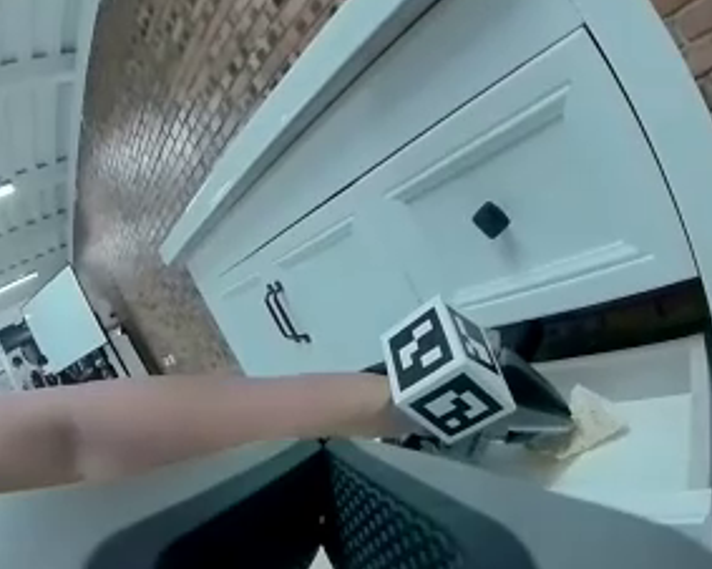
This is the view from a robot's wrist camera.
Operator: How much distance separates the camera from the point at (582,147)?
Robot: 27.6 cm.
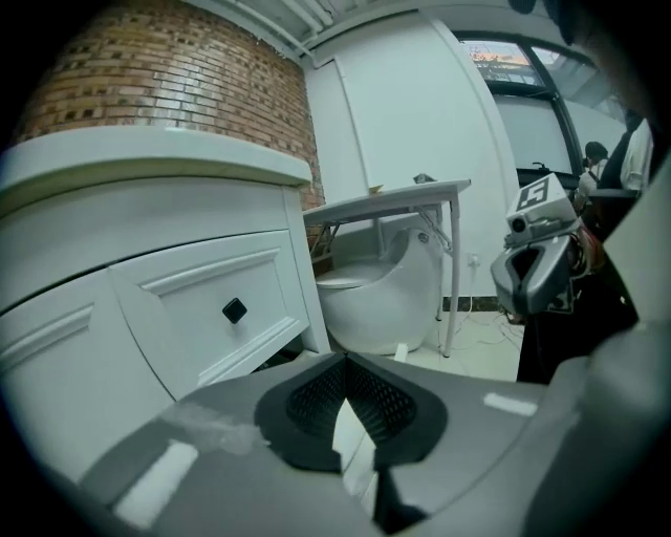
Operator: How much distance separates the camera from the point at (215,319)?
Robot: 18.4 cm.
